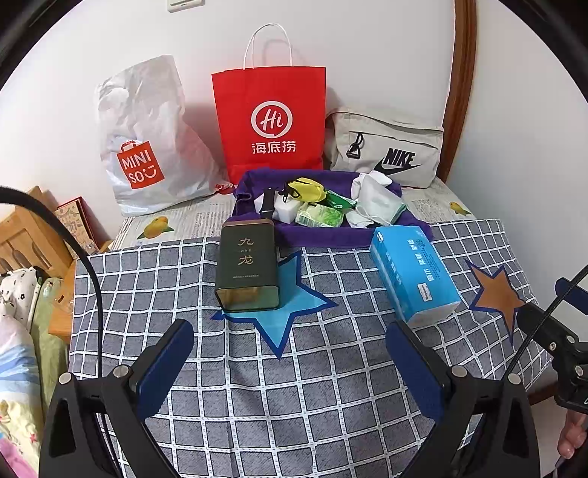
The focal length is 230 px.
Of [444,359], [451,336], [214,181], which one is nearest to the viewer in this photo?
[444,359]

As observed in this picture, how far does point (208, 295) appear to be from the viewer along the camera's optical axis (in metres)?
0.315

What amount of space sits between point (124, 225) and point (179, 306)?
305 millimetres

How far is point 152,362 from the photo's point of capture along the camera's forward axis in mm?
64

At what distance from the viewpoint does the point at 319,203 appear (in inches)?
16.81

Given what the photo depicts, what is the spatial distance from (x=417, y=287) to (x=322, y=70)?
16.91 inches

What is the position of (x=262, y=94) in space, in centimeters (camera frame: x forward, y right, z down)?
(39.9, -6.2, -29.3)

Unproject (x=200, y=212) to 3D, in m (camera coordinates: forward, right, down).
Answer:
(0.464, -0.198, -0.059)

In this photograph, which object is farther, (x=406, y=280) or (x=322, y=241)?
(x=322, y=241)

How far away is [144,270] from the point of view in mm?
338

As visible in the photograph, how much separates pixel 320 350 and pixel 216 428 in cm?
16.1

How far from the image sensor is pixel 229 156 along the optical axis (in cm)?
49.3

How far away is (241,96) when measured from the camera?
397mm

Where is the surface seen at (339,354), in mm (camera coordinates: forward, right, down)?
(259, 58, 143)

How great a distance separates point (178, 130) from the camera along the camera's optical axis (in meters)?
0.362

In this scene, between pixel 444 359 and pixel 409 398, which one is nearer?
pixel 409 398

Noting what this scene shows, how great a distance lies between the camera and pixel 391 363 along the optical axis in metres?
0.248

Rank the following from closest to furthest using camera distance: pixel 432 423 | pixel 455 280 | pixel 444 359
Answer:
pixel 432 423, pixel 444 359, pixel 455 280

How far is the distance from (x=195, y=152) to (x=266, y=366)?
41.6cm

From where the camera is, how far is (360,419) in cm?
20.0

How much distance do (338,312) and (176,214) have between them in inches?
15.23

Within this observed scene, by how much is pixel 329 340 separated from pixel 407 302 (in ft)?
0.367

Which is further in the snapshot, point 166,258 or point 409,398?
point 166,258
